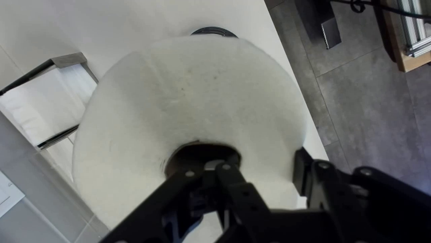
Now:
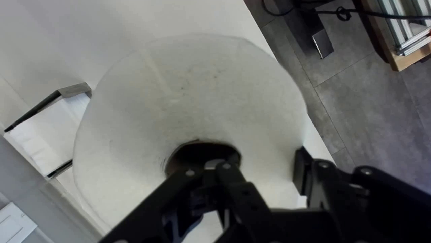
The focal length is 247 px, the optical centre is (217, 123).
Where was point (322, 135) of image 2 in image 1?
[318, 127]
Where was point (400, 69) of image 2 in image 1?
[406, 70]
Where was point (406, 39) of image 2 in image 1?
[419, 40]
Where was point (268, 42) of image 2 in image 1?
[275, 26]
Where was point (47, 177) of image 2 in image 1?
[38, 147]
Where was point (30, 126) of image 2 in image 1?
[21, 93]
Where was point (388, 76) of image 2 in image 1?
[392, 74]
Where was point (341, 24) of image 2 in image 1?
[352, 14]
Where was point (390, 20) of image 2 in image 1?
[405, 18]
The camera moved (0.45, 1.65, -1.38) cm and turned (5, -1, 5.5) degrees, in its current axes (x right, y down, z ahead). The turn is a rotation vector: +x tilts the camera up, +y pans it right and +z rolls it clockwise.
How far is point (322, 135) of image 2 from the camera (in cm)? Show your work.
In image 1: (318, 127)
Lens distortion: small
With the camera's turn undone = (318, 127) rotated by (-5, 1, -5.5) degrees = (324, 139)
Parallax in y = 139 - 135 = 4 px, too small to triangulate
Estimated depth ~ 163.2 cm
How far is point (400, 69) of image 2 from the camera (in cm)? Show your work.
In image 1: (406, 70)
Lens distortion: small
With the camera's turn undone = (406, 70) rotated by (-5, 1, -5.5) degrees = (405, 74)
Parallax in x = 405 - 400 = 5 px, too small to triangulate
Estimated depth ~ 72.8 cm
